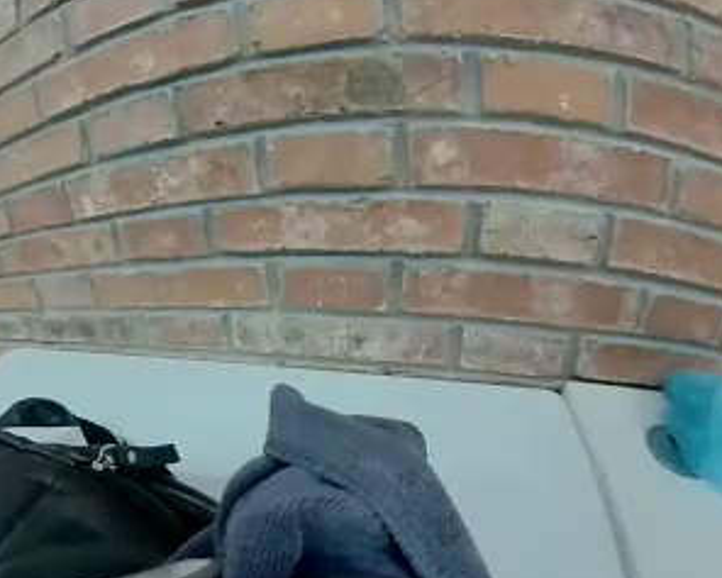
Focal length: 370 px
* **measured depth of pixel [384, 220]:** 13.4 inches.
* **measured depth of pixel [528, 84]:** 11.4 inches.
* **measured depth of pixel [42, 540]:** 3.2 inches.
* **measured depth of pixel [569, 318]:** 14.1 inches.
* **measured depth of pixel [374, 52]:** 11.4 inches.
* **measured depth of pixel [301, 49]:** 11.4 inches.
